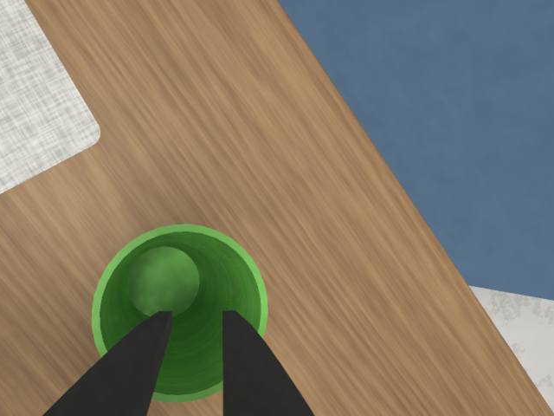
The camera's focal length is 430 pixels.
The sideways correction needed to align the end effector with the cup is 13mm to the left.
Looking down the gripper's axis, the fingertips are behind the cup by 95mm.
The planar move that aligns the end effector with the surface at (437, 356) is 166mm to the right and 76mm down.
